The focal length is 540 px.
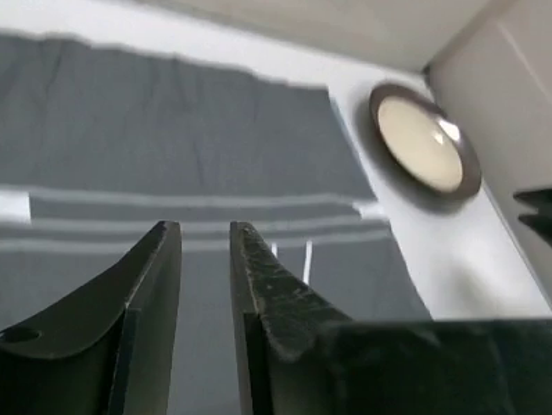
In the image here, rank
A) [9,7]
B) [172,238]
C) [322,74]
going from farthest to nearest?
[322,74], [9,7], [172,238]

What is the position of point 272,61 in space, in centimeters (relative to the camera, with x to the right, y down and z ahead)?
(-0.6, -21.2, 78.0)

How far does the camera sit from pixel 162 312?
11.7 centimetres

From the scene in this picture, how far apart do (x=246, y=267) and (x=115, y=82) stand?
0.512 m

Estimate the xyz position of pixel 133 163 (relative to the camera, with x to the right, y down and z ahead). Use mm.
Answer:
(-143, -45, 533)

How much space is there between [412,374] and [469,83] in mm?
1083

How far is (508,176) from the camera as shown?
968 mm

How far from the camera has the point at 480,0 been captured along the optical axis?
96.3 centimetres

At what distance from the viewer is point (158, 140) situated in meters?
0.567

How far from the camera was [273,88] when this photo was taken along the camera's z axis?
725mm

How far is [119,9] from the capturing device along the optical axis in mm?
652

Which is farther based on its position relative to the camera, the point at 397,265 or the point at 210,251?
the point at 397,265

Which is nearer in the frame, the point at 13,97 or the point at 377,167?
the point at 13,97

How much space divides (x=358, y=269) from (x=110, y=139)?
31.6cm

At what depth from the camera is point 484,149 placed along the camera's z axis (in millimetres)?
1000

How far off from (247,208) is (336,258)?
12.0 cm

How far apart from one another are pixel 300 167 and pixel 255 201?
0.094 meters

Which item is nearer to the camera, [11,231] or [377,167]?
[11,231]

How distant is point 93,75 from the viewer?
1.814 feet

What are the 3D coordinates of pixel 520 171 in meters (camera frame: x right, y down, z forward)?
(0.410, -0.062, 0.952)

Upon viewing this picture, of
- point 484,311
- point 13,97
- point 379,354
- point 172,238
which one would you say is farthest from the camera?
point 484,311

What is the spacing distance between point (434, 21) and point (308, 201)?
1.695 feet

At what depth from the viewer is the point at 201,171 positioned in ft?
1.905
